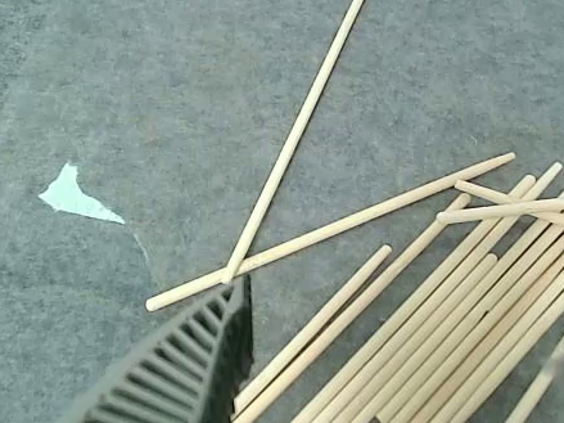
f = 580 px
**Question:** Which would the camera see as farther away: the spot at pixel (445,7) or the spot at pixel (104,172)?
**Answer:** The spot at pixel (445,7).

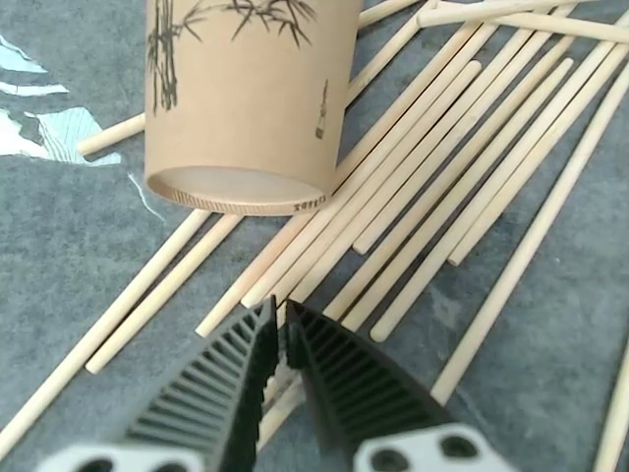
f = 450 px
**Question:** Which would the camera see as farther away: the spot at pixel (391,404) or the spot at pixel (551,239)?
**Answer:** The spot at pixel (551,239).

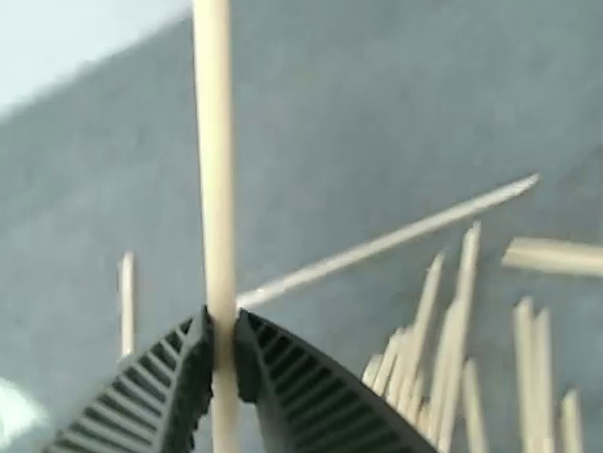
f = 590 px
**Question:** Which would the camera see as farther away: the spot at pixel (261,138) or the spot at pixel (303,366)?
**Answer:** The spot at pixel (261,138).

